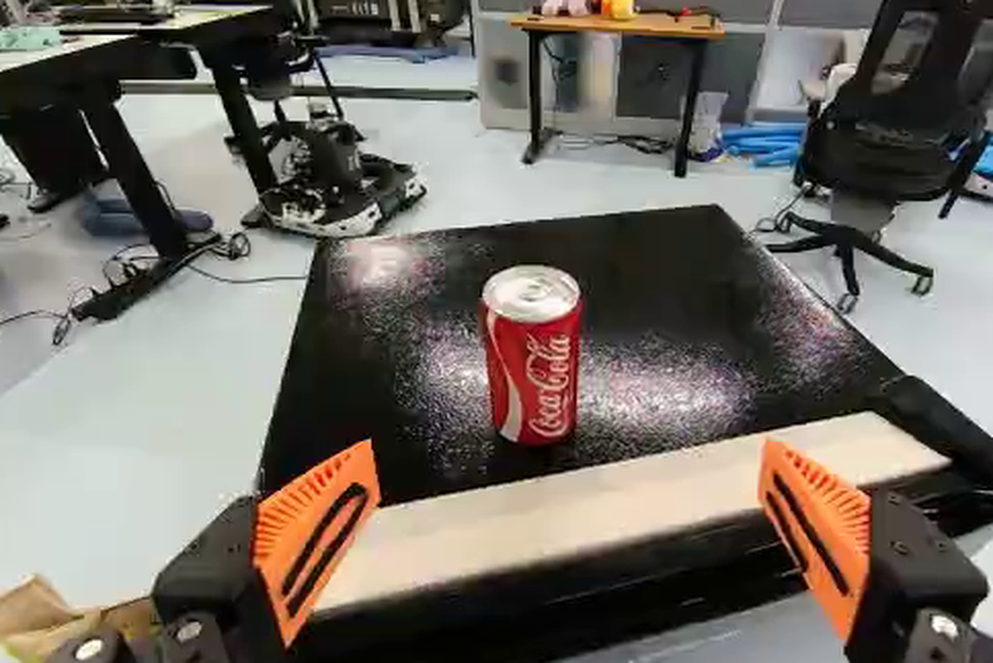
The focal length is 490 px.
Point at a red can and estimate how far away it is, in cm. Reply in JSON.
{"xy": [534, 372], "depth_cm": 27.7}
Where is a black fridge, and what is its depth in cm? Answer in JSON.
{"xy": [688, 337], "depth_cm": 41.0}
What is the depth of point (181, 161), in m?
2.805
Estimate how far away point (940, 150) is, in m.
1.618
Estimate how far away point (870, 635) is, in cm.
11.5
